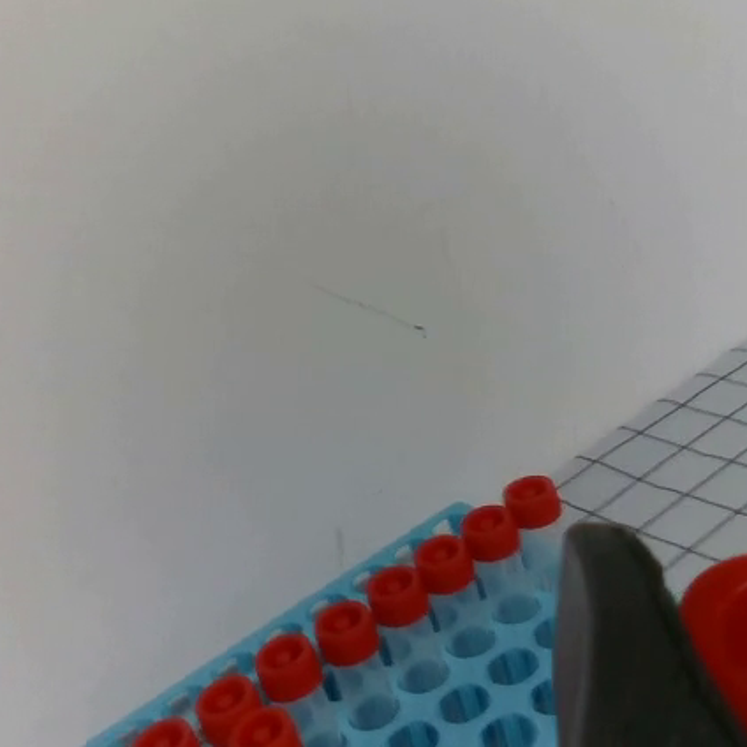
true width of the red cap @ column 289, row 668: 3 cm
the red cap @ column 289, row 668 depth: 47 cm
